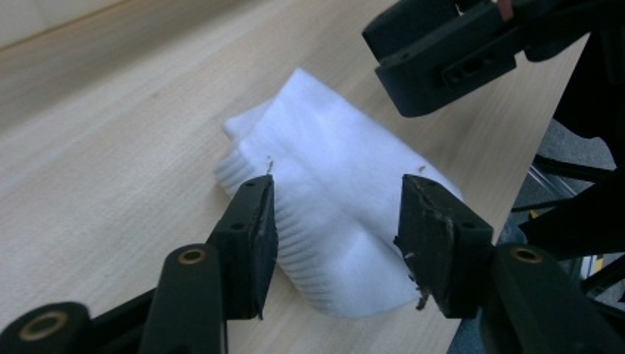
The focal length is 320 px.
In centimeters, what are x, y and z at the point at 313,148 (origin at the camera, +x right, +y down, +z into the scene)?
(0.1, -1.1, 12.1)

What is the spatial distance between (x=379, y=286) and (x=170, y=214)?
89 mm

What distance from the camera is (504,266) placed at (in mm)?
60

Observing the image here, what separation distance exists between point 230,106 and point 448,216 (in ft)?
0.397

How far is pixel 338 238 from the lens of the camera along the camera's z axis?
0.383 feet

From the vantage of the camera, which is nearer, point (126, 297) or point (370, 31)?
point (126, 297)

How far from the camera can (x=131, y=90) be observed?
145 millimetres

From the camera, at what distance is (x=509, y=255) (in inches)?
2.48

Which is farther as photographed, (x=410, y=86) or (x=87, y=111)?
(x=87, y=111)

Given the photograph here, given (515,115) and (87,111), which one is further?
(515,115)

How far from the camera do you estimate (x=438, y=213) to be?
0.243ft

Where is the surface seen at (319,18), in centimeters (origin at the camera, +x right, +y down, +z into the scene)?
(0.5, -10.0, 20.1)

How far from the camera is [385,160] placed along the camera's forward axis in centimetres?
12.5

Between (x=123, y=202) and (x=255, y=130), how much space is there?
6.3 cm

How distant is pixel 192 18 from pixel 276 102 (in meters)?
0.088

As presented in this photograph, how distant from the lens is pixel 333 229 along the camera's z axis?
11.7 centimetres

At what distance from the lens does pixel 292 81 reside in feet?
0.413

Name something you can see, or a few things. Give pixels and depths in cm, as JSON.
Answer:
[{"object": "sock", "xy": [332, 167], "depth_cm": 12.1}]
